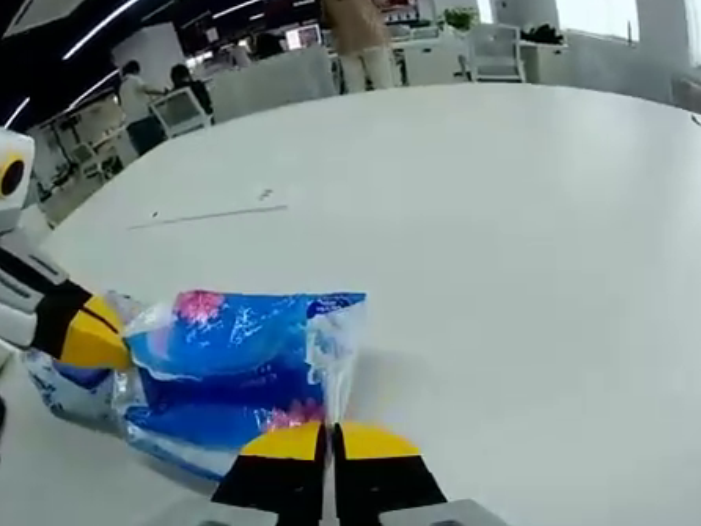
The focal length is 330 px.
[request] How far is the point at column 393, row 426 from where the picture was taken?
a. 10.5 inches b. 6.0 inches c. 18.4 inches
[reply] b. 6.0 inches
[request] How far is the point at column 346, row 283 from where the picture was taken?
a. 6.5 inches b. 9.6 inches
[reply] b. 9.6 inches
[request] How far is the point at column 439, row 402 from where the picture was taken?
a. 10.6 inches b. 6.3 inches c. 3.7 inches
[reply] b. 6.3 inches
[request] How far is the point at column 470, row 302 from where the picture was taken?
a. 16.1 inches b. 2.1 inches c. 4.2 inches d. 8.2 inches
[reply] d. 8.2 inches
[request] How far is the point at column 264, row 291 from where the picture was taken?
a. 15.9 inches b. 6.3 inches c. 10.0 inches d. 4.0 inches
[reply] c. 10.0 inches
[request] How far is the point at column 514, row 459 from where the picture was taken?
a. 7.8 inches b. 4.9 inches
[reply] b. 4.9 inches
